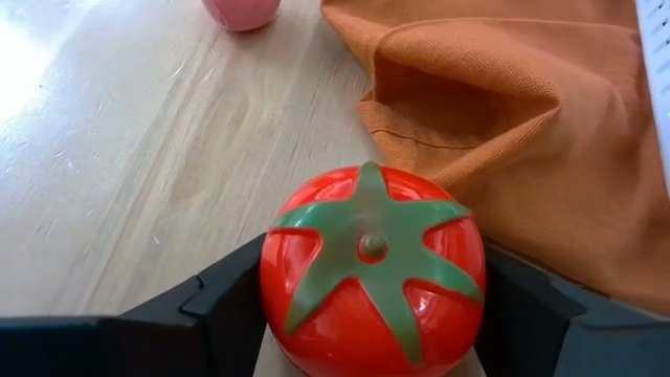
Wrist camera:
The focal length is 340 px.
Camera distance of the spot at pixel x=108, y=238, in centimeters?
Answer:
10.8
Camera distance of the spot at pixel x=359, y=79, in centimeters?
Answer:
14.2
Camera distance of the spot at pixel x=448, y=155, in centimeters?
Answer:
11.9
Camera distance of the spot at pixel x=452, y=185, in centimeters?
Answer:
10.3
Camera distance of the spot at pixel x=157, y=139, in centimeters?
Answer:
12.2
